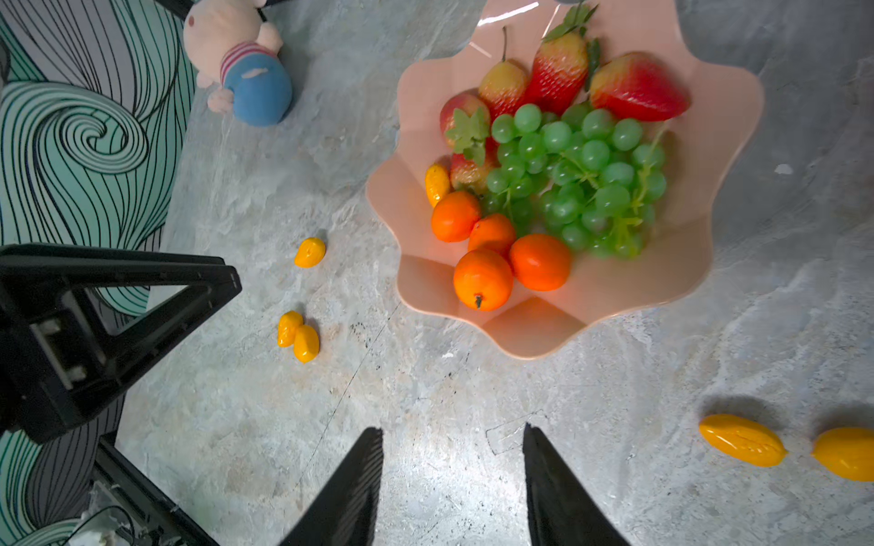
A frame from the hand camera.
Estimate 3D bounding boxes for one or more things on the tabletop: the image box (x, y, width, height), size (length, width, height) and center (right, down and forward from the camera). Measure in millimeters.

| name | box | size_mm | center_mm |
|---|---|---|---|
| yellow mango | [294, 325, 26, 39] | [35, 20, 20] | [-142, 73, 352] |

